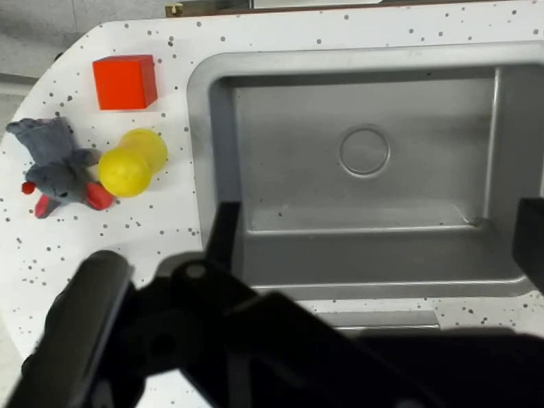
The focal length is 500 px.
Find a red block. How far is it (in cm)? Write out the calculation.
Position in the image: (125, 82)
Endpoints: (95, 86), (155, 80)
Size in pixels = √((155 − 95)² + (86 − 80)²) = 60 px
Real size ≈ 3.6 cm
Distance from the camera = focal length × real size / size in pixels = 500 × 3.6 / 60 = 30.0 cm
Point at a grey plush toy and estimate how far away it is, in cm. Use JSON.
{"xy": [55, 168], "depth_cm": 32.4}
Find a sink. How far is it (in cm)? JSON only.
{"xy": [365, 288], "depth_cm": 37.6}
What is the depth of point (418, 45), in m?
0.322
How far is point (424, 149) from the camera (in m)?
0.414
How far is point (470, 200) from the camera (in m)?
0.426
